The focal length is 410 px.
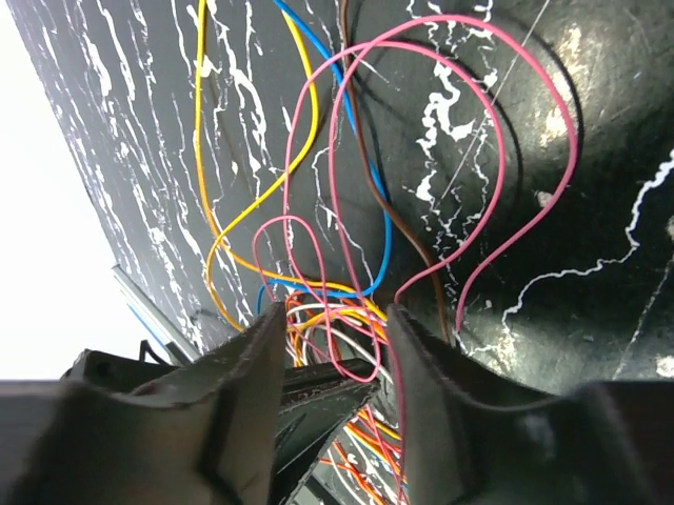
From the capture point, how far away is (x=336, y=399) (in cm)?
17.9

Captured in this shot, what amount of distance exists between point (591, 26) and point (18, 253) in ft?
2.29

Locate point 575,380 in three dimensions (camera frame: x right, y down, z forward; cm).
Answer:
(6.7, 3.5, 11.6)

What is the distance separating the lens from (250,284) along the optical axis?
262 mm

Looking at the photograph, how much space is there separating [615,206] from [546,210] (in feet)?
0.05

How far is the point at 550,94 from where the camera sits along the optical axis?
9.0cm

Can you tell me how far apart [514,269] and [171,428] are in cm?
10.0

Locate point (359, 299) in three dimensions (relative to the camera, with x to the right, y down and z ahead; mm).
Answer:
(8, 18, 175)

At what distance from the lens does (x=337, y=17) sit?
0.404 ft

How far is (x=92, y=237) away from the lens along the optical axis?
0.63 m

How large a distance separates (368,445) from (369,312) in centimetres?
9.8

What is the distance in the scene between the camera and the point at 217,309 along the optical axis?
13.27 inches

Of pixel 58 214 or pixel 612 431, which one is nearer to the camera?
pixel 612 431

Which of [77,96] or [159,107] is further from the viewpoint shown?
[77,96]

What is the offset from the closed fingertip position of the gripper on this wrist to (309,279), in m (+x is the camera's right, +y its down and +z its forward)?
(-0.014, -0.008, 0.053)

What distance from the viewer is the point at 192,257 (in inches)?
12.91

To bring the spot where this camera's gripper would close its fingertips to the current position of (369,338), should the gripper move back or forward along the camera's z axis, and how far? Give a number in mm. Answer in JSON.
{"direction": "forward", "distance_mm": 36}

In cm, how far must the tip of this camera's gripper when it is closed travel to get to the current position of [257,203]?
7.7

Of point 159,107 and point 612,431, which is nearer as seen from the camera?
point 612,431

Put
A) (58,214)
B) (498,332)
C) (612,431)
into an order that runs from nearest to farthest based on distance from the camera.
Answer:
(612,431), (498,332), (58,214)

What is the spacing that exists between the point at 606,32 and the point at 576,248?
4.7cm

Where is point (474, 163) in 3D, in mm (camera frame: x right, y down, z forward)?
(36, -25, 111)

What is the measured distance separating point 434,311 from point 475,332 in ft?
0.05

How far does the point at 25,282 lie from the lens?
589 millimetres

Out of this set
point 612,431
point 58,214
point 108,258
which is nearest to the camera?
point 612,431

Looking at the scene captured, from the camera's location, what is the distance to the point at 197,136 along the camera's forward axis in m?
0.22

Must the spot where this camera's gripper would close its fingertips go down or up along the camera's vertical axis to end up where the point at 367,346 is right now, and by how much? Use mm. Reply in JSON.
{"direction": "down", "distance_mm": 22}
